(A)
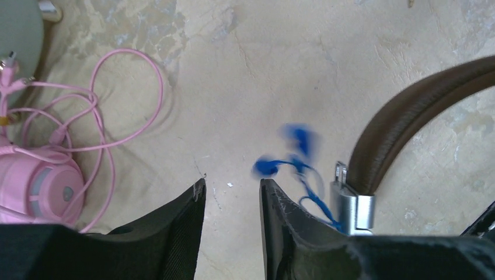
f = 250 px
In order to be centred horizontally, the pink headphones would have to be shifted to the right.
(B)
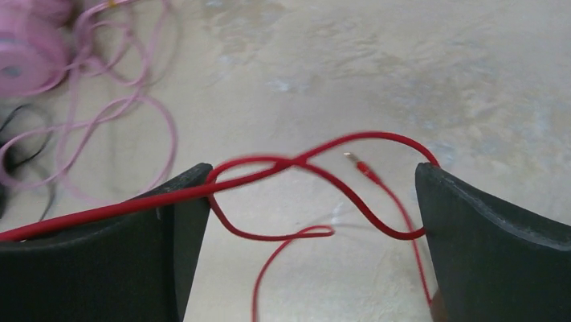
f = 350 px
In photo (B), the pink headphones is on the left.
